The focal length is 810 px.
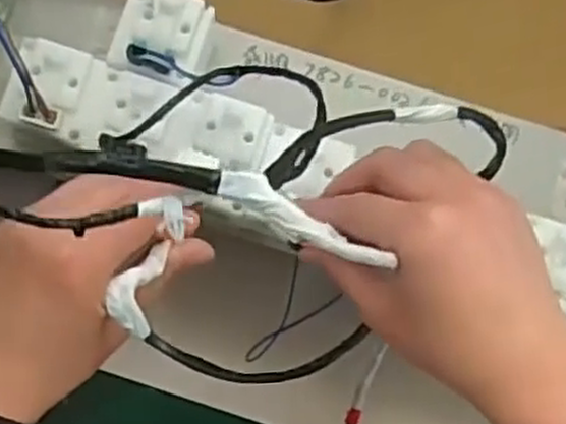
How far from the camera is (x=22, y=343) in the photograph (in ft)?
1.05

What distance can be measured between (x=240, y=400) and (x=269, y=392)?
0.73 inches

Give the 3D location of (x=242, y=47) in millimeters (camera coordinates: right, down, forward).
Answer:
(-24, -91, 474)

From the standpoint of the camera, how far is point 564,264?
16.40 inches

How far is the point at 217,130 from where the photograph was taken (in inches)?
16.49

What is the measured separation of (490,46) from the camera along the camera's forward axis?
22.50 inches

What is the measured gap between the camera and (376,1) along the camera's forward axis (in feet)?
1.84

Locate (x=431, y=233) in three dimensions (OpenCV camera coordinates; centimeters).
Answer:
(5.8, 1.0, 32.6)

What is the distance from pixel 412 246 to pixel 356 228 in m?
0.03

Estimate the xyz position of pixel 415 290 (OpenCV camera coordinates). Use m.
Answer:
(0.054, 0.033, 0.333)

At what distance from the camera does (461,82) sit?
1.872 ft

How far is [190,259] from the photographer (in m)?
0.37

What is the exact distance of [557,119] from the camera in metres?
0.56

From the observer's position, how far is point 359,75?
478mm
